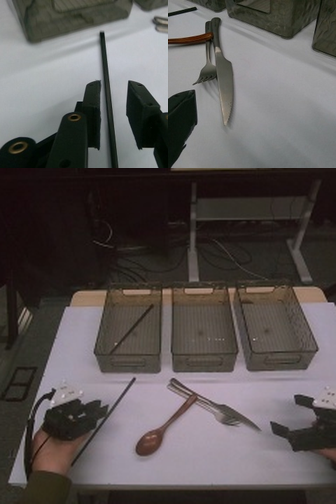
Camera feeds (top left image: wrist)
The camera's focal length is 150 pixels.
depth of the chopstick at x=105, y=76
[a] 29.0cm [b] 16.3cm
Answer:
b
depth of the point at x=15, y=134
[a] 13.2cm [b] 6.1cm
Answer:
a
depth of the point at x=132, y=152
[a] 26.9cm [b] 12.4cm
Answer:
b
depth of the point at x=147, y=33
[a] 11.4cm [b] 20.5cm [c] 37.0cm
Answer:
b
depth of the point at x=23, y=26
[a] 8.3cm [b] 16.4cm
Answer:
b
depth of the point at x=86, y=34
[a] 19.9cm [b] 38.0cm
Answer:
a
